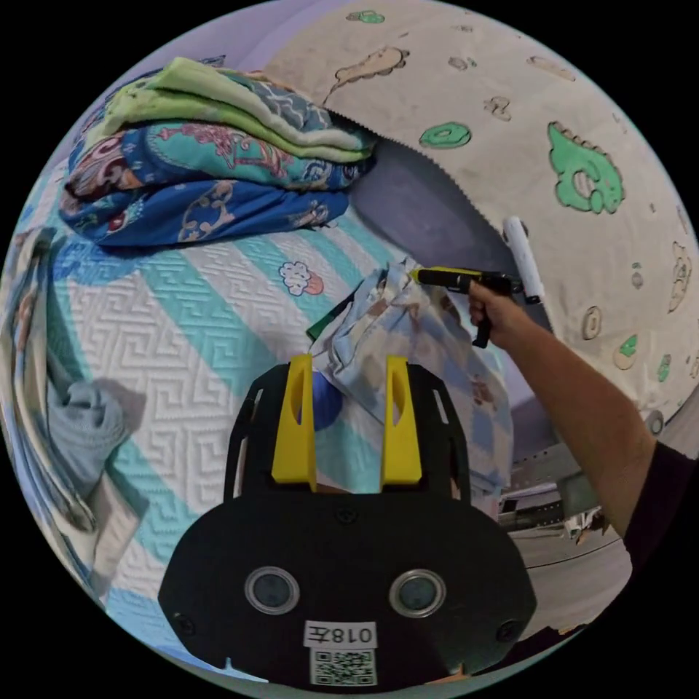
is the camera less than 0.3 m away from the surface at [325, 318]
yes
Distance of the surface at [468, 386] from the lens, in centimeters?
26.1 cm.
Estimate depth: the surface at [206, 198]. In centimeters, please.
Around 13.2 cm.
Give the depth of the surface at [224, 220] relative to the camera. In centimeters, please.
About 17.1 cm.
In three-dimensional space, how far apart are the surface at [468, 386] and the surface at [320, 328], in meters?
It comes to 0.215 m.
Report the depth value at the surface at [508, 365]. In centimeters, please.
The camera is 45.9 cm from the surface at [508, 365].
